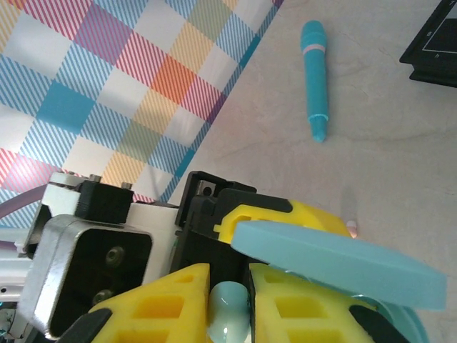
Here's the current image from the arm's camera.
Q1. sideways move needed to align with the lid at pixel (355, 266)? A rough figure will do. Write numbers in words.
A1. Right by twenty-eight millimetres

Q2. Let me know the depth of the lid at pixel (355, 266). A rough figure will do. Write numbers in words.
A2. Sixty-three millimetres

